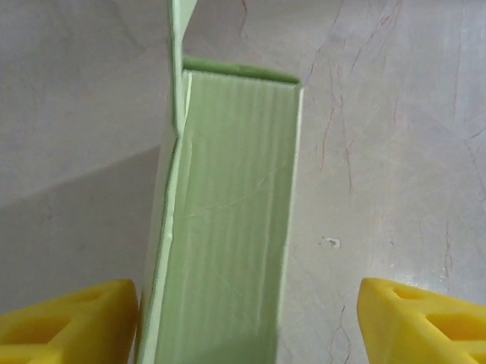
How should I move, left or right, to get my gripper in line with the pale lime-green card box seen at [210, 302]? Left
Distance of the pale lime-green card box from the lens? 9.1 centimetres
